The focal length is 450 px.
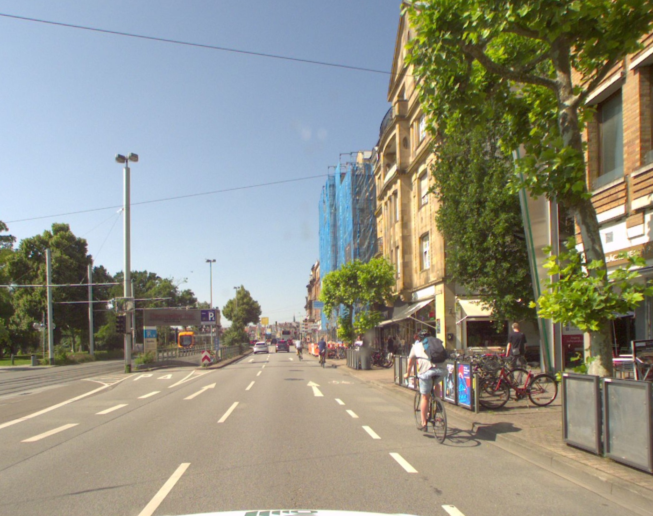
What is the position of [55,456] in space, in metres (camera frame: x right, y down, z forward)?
(-4.01, 2.85, 5.90)

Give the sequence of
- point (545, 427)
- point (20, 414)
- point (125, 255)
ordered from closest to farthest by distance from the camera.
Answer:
point (545, 427) < point (20, 414) < point (125, 255)

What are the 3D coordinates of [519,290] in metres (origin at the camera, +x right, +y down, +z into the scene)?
(7.64, 1.42, 19.32)

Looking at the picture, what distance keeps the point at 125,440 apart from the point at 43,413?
17.5 ft

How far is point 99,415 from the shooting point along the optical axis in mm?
9546

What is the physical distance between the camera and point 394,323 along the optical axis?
32628 mm

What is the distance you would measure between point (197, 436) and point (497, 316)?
16.0 m

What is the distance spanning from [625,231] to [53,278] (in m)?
49.3

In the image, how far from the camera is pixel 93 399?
12701 millimetres

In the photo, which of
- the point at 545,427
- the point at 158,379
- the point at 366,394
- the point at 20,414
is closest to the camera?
the point at 545,427

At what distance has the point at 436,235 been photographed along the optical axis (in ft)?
80.9

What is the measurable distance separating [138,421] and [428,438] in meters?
5.76

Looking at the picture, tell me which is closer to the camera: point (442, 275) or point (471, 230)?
point (471, 230)

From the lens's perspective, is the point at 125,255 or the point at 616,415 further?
the point at 125,255

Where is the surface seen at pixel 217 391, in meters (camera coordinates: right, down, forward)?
(-3.55, 4.23, 13.91)

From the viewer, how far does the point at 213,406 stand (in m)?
10.4

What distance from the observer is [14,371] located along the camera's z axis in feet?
104

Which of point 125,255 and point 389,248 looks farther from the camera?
point 389,248

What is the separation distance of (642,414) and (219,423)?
251 inches

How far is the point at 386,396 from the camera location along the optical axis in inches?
488

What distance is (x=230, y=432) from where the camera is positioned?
720 cm

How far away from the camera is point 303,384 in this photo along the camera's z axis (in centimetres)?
1548

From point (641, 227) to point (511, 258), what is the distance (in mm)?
7840
